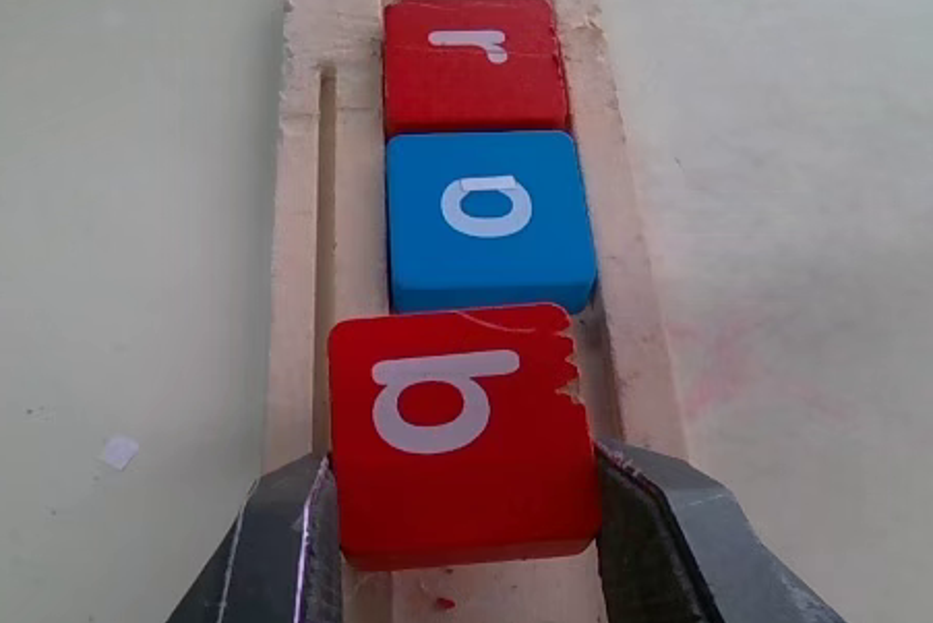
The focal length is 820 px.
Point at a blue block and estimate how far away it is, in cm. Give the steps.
Location: (489, 205)
Opposite edges: (389, 221), (588, 221)
Apparent span = 588 - 389 = 199 px
Real span ≈ 3.2 cm
Distance from the camera = focal length × real span / apparent span = 820 × 3.2 / 199 = 13.2 cm
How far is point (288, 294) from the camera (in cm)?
13.7
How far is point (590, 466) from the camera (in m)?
0.096
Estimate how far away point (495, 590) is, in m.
0.116
